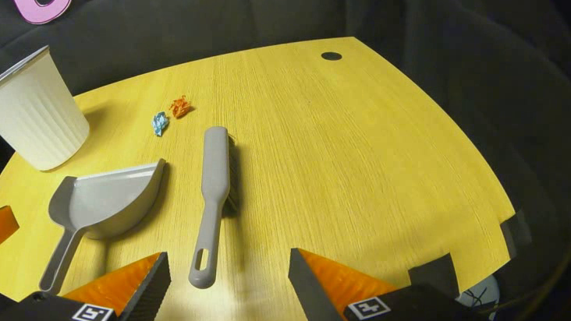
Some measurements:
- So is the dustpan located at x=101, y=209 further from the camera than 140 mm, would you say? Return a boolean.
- True
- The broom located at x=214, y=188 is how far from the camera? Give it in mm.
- Approx. 276 mm
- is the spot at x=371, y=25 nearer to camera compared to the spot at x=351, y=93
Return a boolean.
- False
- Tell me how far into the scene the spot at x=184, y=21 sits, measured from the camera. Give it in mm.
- Approx. 612 mm
